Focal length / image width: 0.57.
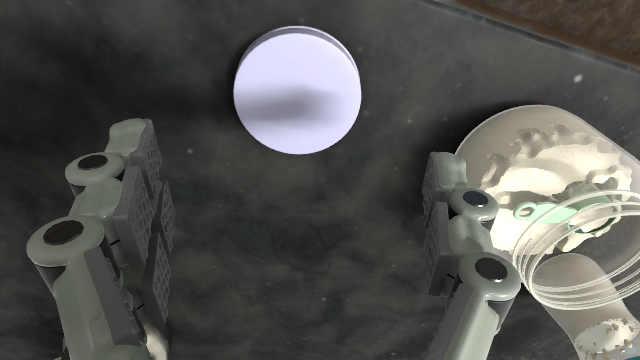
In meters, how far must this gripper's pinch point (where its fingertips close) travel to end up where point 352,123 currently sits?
0.094

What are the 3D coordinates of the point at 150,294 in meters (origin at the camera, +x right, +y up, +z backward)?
(-0.048, -0.032, -0.106)

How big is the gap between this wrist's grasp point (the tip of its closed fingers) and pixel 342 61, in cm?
9.1

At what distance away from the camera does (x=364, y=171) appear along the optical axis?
10.52 inches

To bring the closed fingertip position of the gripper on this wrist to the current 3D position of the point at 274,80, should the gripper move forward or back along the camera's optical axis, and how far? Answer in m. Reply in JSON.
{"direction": "forward", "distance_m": 0.067}

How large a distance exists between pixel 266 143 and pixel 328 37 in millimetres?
73

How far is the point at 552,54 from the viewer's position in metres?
0.223

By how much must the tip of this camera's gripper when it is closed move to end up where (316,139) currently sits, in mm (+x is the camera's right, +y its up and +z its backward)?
(7, 23, -89)

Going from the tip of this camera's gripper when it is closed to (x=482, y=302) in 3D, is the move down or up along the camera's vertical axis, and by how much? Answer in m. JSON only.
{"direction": "down", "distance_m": 0.031}

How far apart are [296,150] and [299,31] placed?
0.236ft

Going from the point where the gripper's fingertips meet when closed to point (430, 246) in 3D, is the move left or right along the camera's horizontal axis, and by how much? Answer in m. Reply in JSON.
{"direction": "right", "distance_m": 0.044}

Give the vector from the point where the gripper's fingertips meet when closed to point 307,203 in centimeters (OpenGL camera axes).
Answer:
(0.0, -2.0, -13.7)

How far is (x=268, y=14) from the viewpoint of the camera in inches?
8.10

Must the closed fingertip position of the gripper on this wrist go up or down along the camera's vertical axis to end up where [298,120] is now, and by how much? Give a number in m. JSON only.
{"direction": "up", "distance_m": 0.034}

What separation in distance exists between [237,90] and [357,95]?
7.0 centimetres

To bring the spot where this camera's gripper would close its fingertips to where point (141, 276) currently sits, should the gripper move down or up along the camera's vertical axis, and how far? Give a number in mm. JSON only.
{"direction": "down", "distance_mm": 30}

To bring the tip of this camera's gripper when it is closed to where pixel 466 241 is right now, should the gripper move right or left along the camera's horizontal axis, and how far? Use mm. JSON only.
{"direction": "right", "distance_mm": 50}

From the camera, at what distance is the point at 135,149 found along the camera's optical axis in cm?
11.5

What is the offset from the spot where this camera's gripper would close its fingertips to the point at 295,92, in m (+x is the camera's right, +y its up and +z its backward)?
(-0.005, 0.049, -0.071)

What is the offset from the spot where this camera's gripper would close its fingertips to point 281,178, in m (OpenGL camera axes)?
(-0.019, -0.001, -0.123)
